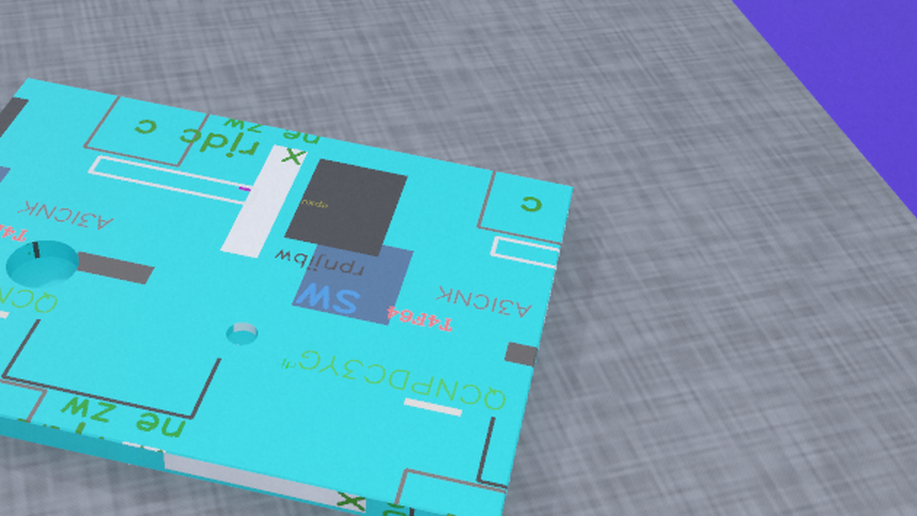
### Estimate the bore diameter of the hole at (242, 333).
9 mm

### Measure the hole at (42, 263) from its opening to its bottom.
7 mm

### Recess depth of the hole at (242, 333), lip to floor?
3 mm

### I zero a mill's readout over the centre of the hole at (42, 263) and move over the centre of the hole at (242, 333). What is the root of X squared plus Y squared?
66 mm

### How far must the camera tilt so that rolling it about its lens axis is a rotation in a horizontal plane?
48°

